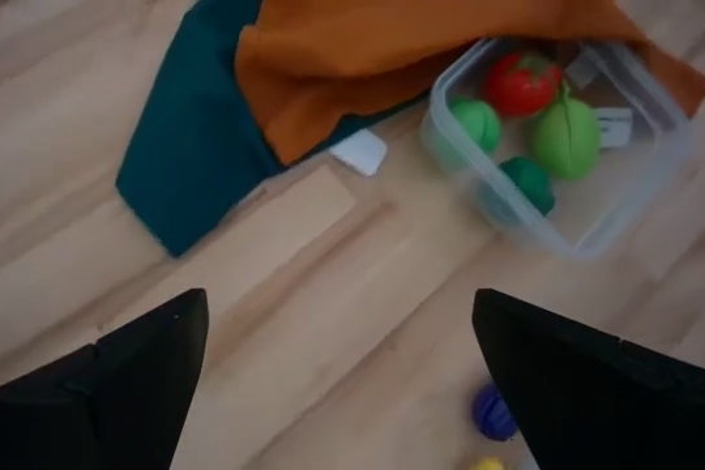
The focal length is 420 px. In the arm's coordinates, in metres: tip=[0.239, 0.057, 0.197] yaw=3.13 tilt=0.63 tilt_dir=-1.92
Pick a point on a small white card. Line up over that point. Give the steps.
Small white card: pixel (612, 116)
Where the gripper would land: (251, 331)
Error right in the image ≈ 0.308 m
Error up in the image ≈ 0.185 m
Image right, in the arm's axes = (cos(yaw), sin(yaw)) = (cos(3.13), sin(3.13)) = (-1.000, 0.012)
Image up, in the arm's axes = (-sin(yaw), cos(yaw)) = (-0.012, -1.000)
Move = error right * image right + error up * image up = 0.308 * (-1.000, 0.012) + 0.185 * (-0.012, -1.000) = (-0.310, -0.181) m
Target = tip + move = (0.239, 0.057) + (-0.310, -0.181) = (-0.071, -0.124) m
Length of the move = sqrt((-0.310)^2 + (-0.181)^2) = 0.359 m
Lined up to begin with (within 0.02 m)? 0.359 >= 0.02, so no
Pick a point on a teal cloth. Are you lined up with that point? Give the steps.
Teal cloth: pixel (201, 158)
Where the gripper would land: (251, 331)
Error right in the image ≈ -0.042 m
Error up in the image ≈ 0.121 m
Image right, in the arm's axes = (cos(yaw), sin(yaw)) = (cos(3.13), sin(3.13)) = (-1.000, 0.012)
Image up, in the arm's axes = (-sin(yaw), cos(yaw)) = (-0.012, -1.000)
Move = error right * image right + error up * image up = -0.042 * (-1.000, 0.012) + 0.121 * (-0.012, -1.000) = (0.041, -0.122) m
Target = tip + move = (0.239, 0.057) + (0.041, -0.122) = (0.280, -0.065) m
Length of the move = sqrt(0.041^2 + (-0.122)^2) = 0.129 m
Lined up (within 0.02 m)? 0.129 >= 0.02, so no
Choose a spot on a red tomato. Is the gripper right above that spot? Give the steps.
Red tomato: pixel (524, 77)
Where the gripper would land: (251, 331)
Error right in the image ≈ 0.203 m
Error up in the image ≈ 0.195 m
Image right, in the arm's axes = (cos(yaw), sin(yaw)) = (cos(3.13), sin(3.13)) = (-1.000, 0.012)
Image up, in the arm's axes = (-sin(yaw), cos(yaw)) = (-0.012, -1.000)
Move = error right * image right + error up * image up = 0.203 * (-1.000, 0.012) + 0.195 * (-0.012, -1.000) = (-0.205, -0.193) m
Target = tip + move = (0.239, 0.057) + (-0.205, -0.193) = (0.034, -0.136) m
Length of the move = sqrt((-0.205)^2 + (-0.193)^2) = 0.282 m
Lined up (within 0.02 m)? 0.282 >= 0.02, so no
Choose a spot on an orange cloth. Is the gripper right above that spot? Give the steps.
Orange cloth: pixel (337, 58)
Where the gripper would land: (251, 331)
Error right in the image ≈ 0.049 m
Error up in the image ≈ 0.192 m
Image right, in the arm's axes = (cos(yaw), sin(yaw)) = (cos(3.13), sin(3.13)) = (-1.000, 0.012)
Image up, in the arm's axes = (-sin(yaw), cos(yaw)) = (-0.012, -1.000)
Move = error right * image right + error up * image up = 0.049 * (-1.000, 0.012) + 0.192 * (-0.012, -1.000) = (-0.051, -0.191) m
Target = tip + move = (0.239, 0.057) + (-0.051, -0.191) = (0.188, -0.134) m
Length of the move = sqrt((-0.051)^2 + (-0.191)^2) = 0.198 m
Lined up (within 0.02 m)? 0.198 >= 0.02, so no
